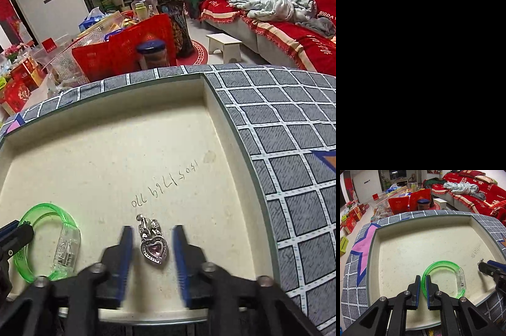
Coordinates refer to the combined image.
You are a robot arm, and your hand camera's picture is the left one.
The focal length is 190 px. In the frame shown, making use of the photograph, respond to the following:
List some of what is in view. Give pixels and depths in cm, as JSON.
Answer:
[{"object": "pink heart stone", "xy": [153, 245], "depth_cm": 12.1}, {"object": "grey checked cloth", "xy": [295, 134], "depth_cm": 16.8}]

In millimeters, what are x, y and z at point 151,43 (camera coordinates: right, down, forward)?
(-44, -393, 503)

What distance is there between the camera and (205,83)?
0.606ft

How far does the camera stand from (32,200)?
6.52 inches

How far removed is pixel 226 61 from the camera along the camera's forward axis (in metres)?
1.315

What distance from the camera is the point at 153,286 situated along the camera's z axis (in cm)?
11.0

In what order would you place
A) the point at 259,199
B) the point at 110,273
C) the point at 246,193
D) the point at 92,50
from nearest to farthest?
the point at 110,273 < the point at 259,199 < the point at 246,193 < the point at 92,50

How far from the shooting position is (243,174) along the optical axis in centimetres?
12.8

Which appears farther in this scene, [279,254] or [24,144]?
[24,144]

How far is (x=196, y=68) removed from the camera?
0.837 ft

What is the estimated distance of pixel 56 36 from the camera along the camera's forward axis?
521 mm

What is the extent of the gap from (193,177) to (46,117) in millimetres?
193

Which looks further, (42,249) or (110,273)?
(42,249)

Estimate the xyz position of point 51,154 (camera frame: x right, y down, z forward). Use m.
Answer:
(-0.140, -0.019, 0.199)

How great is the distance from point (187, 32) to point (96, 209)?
0.830 meters

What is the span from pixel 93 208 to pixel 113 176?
1.32 inches

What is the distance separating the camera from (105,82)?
271 mm
